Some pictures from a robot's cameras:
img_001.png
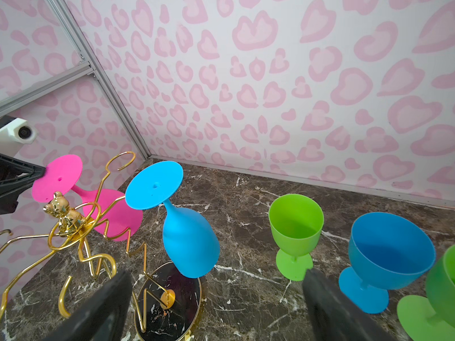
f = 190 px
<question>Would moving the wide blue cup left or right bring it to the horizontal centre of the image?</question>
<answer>left</answer>
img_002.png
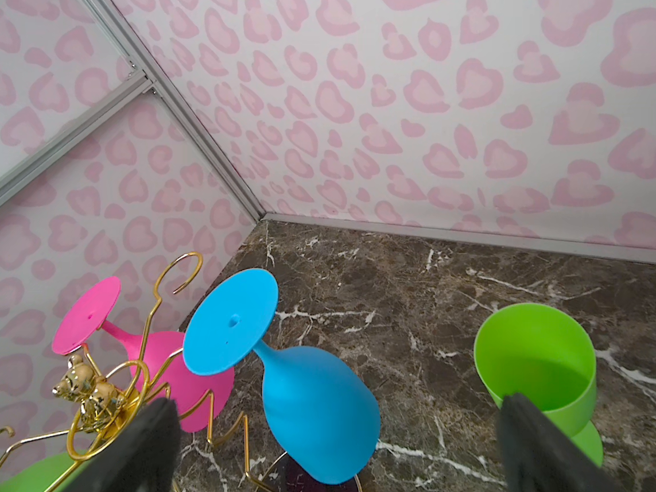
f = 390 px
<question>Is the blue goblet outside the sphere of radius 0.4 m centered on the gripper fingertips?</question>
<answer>no</answer>
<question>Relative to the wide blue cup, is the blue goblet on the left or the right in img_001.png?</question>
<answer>left</answer>
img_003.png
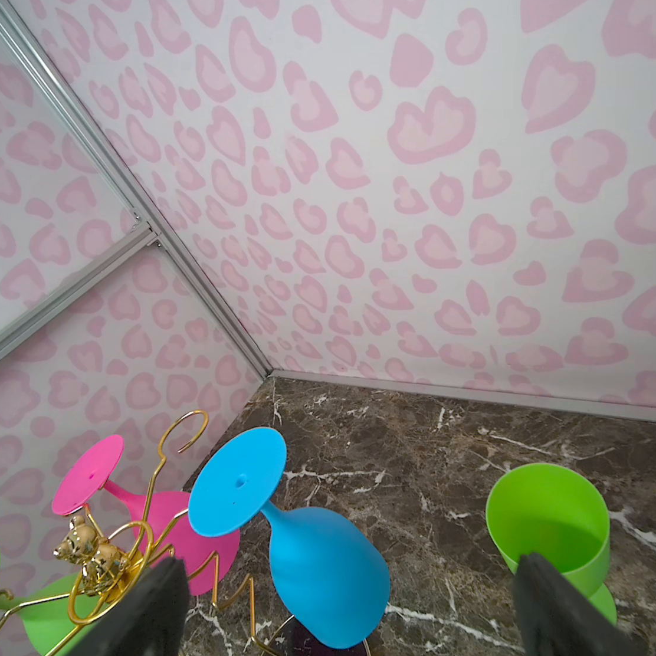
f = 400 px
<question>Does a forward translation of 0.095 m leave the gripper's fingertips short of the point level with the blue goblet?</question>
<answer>yes</answer>
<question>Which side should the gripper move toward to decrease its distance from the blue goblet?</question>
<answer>left</answer>
